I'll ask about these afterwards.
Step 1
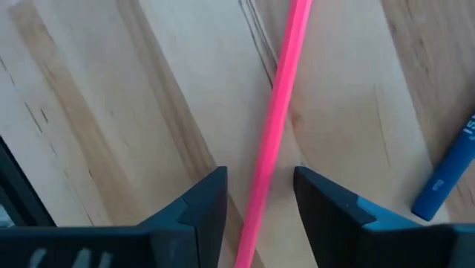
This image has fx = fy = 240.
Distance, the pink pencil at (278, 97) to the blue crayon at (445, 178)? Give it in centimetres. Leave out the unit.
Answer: 7.3
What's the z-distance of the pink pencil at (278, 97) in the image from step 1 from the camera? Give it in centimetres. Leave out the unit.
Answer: 9.3
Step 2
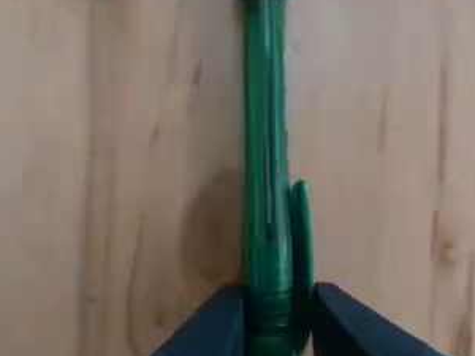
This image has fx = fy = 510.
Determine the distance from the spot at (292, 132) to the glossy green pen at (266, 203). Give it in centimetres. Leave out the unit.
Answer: 2.1
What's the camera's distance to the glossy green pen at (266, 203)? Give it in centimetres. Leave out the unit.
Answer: 9.8
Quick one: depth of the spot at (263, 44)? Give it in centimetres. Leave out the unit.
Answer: 10.6
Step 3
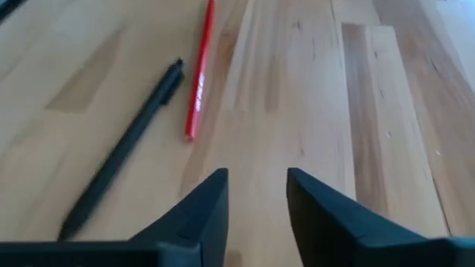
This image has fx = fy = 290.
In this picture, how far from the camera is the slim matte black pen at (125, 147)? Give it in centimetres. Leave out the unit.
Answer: 17.7
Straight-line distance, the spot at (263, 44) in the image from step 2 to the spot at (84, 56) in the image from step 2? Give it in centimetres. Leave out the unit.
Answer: 3.8
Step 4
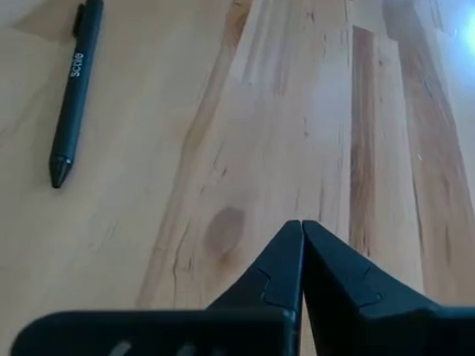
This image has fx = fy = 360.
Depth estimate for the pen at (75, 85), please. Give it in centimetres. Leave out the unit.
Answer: 19.5
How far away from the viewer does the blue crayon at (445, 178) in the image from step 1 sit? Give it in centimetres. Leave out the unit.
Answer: 9.4
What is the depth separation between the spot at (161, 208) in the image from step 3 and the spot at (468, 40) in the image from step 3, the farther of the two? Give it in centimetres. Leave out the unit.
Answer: 7.9
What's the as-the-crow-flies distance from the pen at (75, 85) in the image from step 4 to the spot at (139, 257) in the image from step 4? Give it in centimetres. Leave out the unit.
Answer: 9.9
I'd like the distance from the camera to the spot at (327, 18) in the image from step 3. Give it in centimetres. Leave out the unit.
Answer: 26.1
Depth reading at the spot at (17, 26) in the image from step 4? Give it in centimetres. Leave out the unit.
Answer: 21.5
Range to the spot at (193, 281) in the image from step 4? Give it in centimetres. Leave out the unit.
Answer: 15.9
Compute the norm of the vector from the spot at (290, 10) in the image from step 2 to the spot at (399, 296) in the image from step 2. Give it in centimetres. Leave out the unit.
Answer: 6.6
